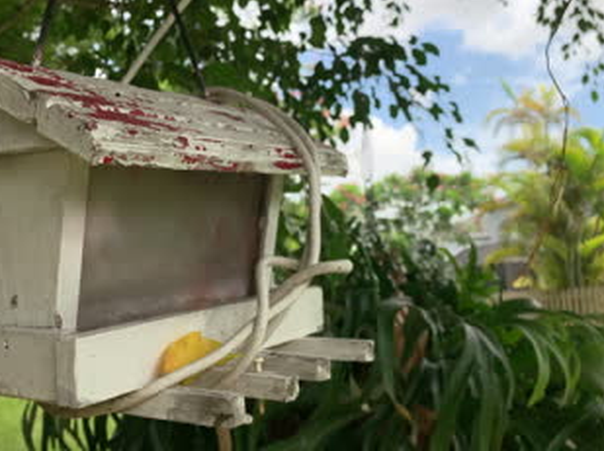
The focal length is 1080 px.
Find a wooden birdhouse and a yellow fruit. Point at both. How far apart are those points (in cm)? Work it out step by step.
Wooden birdhouse: pixel (102, 235), depth ≈ 65.2 cm
Yellow fruit: pixel (186, 352), depth ≈ 66.8 cm
Offset in the image plane ≈ 9.0 cm
Depth offset = 66.8 - 65.2 = 1.6 cm
Straight-line distance = sqrt(offset in the image plane^2 + depth offset^2) = sqrt(9.0^2 + 1.6^2) = 9.1 cm
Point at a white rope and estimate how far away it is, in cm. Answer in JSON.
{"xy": [264, 291], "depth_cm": 64.3}
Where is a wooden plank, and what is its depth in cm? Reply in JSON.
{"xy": [153, 336], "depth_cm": 64.7}
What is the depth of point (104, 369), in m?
0.60
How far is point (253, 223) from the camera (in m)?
0.80
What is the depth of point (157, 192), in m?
0.69
